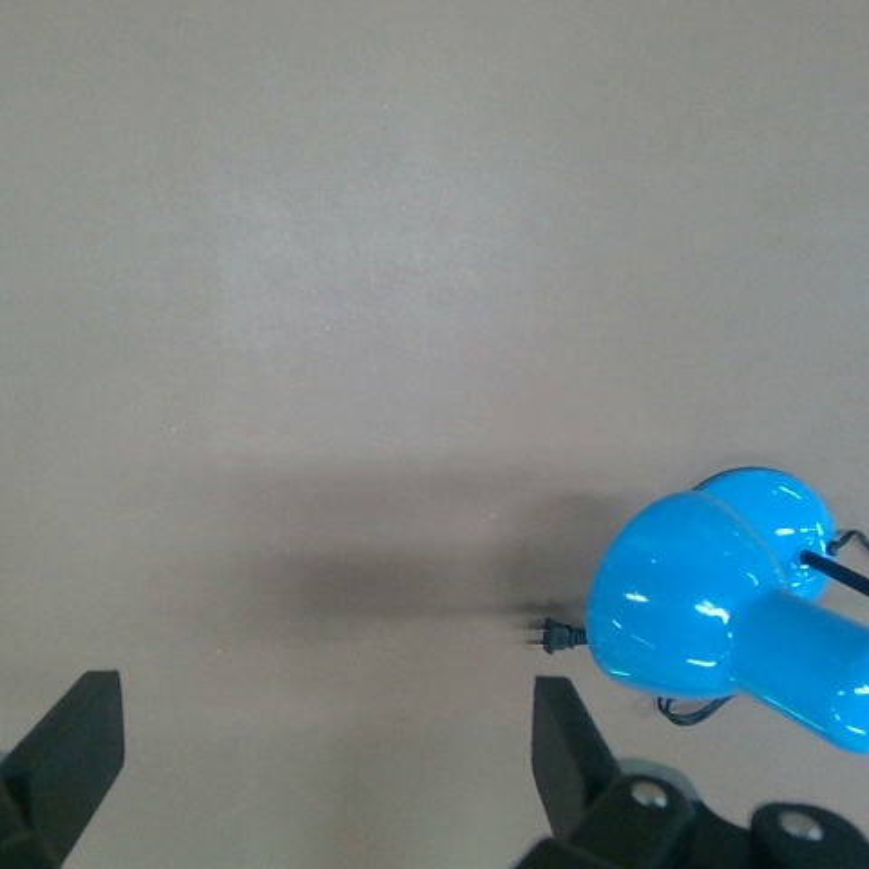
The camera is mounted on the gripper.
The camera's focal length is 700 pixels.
The lateral move that lines the hand up with the blue lamp at x=705, y=611 is 6.7 inches right.
Along the gripper's pointing direction, the blue lamp at x=705, y=611 lies ahead of the fingertips by 6.7 inches.
